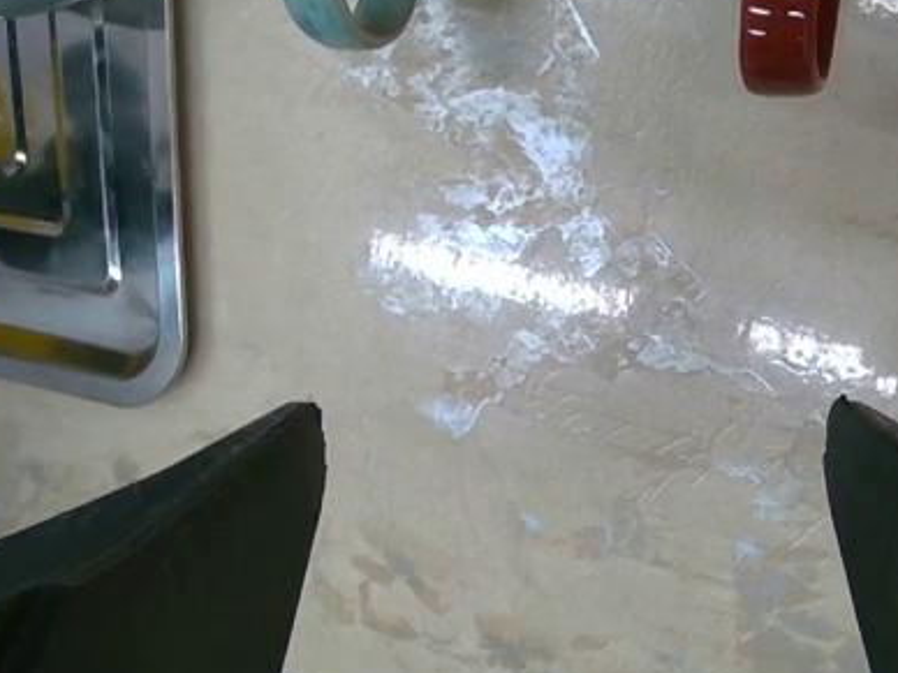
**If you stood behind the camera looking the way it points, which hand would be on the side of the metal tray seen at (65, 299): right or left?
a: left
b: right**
a

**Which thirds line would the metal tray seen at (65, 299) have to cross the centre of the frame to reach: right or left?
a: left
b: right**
b

